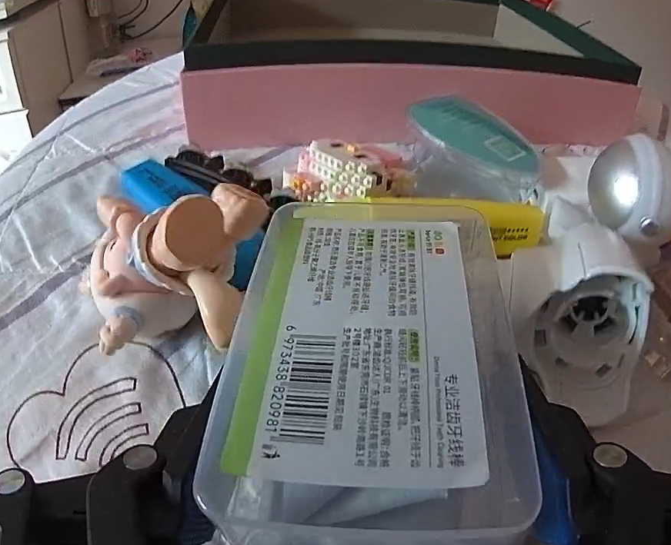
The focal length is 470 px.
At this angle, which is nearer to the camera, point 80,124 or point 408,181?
point 408,181

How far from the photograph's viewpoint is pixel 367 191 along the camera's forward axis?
0.596 ft

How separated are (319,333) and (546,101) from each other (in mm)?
220

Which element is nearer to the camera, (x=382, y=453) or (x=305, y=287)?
(x=382, y=453)

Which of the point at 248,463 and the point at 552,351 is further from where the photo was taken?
the point at 552,351

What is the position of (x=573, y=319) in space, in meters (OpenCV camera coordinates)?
(0.074, 0.016, 0.135)

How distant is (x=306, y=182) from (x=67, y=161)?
14.5 cm

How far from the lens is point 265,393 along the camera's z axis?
0.09 metres

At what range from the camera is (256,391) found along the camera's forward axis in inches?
3.42

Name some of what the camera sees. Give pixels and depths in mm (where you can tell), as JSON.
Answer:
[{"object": "teal-lidded round tub", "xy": [469, 143], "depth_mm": 192}, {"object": "baby doll", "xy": [164, 266]}, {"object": "clear plastic box", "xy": [372, 373]}, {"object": "yellow highlighter", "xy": [515, 227], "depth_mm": 176}, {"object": "quilted bed cover", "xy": [18, 320], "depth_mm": 147}]

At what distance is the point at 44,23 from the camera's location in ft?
2.73

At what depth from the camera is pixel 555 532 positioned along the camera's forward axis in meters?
0.06

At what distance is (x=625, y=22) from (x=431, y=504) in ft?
5.90

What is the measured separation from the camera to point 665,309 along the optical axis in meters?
0.15

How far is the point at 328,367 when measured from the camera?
90 millimetres

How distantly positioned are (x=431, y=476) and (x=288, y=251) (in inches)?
2.45

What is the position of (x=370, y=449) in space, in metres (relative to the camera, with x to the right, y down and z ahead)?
(0.006, 0.030, 0.076)

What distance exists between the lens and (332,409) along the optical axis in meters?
0.08
